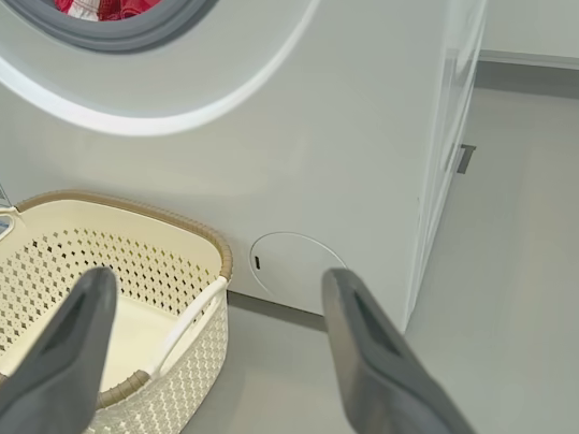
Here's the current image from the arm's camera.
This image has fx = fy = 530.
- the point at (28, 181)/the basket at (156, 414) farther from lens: the point at (28, 181)
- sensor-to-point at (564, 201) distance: 31 inches
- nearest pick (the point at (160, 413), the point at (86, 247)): the point at (160, 413)
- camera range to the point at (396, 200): 19 inches
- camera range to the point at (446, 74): 17 inches
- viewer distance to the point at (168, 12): 18 inches
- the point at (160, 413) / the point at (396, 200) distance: 11 inches
